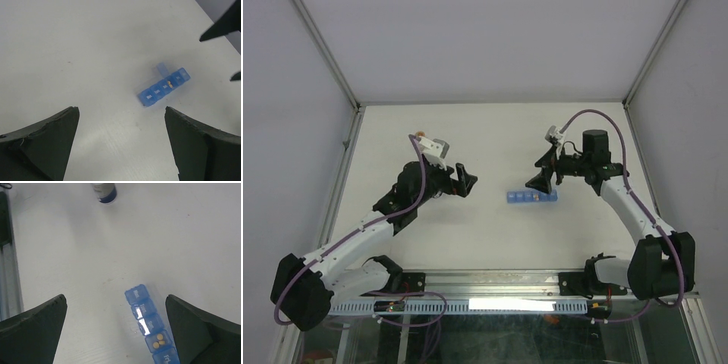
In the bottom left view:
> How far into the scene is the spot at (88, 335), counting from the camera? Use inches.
12.5 in
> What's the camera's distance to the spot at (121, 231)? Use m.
0.385 m
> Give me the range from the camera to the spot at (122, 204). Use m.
0.411 m
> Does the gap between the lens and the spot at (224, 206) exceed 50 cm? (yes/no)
no
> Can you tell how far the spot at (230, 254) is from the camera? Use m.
0.317 m
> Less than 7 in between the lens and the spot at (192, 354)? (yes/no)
yes
